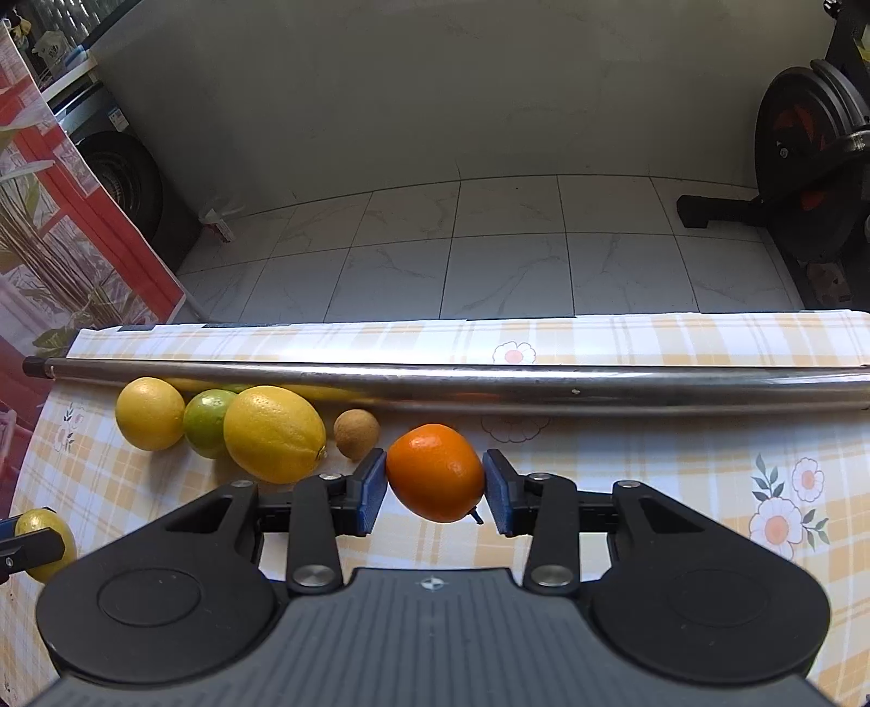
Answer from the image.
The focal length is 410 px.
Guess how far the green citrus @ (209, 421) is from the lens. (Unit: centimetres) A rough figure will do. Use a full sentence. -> The z-distance from the camera to the green citrus @ (209, 421) is 23 centimetres.
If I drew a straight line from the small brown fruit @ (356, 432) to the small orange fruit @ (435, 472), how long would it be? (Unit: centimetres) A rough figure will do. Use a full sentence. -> distance from the small brown fruit @ (356, 432) to the small orange fruit @ (435, 472) is roughly 11 centimetres
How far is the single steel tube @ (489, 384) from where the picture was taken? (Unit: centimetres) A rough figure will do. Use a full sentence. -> Along the camera's viewing axis, the single steel tube @ (489, 384) is 21 centimetres out.
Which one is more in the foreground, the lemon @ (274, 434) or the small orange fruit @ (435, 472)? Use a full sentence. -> In the comparison between the lemon @ (274, 434) and the small orange fruit @ (435, 472), the closer to the camera is the small orange fruit.
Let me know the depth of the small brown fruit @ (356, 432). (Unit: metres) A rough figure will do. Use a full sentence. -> Looking through the camera, the small brown fruit @ (356, 432) is about 0.22 metres away.
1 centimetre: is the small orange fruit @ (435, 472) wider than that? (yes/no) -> Yes.
